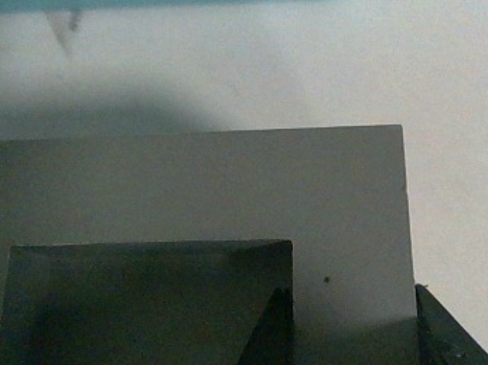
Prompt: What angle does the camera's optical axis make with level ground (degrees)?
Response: 74 degrees

